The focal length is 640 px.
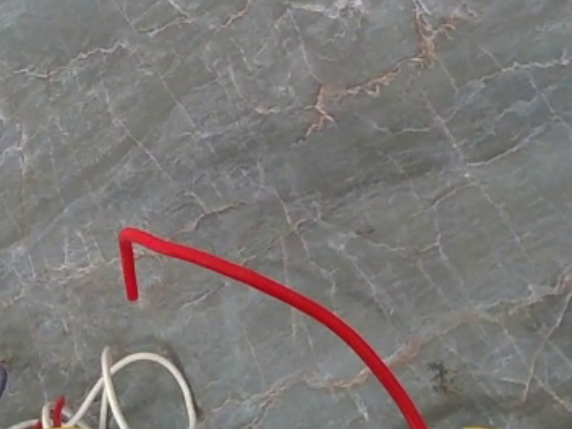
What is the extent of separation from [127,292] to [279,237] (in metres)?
0.05

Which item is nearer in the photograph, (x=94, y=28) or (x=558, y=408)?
(x=558, y=408)

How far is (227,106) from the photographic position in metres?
0.18

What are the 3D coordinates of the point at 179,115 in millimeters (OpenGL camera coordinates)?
(-32, 29, -187)

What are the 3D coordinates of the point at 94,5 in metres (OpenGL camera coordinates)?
(-0.064, 0.069, -0.209)

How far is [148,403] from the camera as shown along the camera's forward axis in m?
0.18

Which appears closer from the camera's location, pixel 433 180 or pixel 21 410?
pixel 433 180

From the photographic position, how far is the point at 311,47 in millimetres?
173

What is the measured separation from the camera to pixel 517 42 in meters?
0.15

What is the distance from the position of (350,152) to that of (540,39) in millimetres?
51

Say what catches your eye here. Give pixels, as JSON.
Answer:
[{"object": "red cable", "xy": [303, 301]}]

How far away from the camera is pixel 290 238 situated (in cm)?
16.6

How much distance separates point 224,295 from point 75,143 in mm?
75

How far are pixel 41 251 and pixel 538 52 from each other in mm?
156

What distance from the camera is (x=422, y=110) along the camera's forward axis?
0.16 metres

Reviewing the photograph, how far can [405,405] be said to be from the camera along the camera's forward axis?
145mm

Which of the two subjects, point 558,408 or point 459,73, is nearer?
point 558,408

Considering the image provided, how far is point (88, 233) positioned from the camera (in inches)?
7.67
